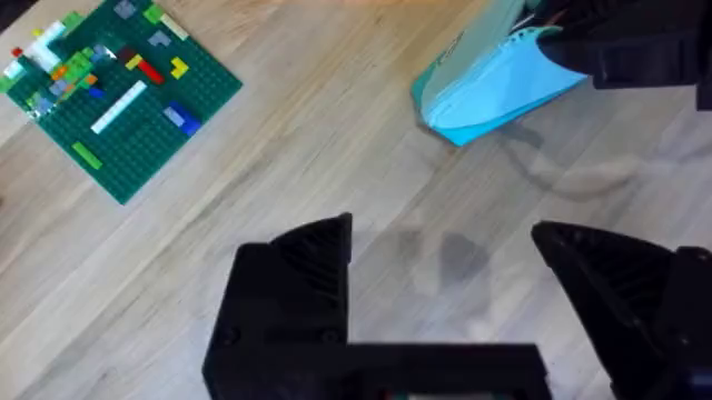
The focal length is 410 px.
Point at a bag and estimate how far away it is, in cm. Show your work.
Pixel: (502, 90)
Edge pixels: (417, 107), (559, 28)
Size in pixels = √((559 - 417)² + (107 - 28)²) = 162 px
Real size ≈ 12.4 cm
Distance = focal length · real size / size in pixels = 410 · 12.4 / 162 = 31.4 cm
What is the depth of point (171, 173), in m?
0.38
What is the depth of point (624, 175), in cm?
39.3
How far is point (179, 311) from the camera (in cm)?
36.5
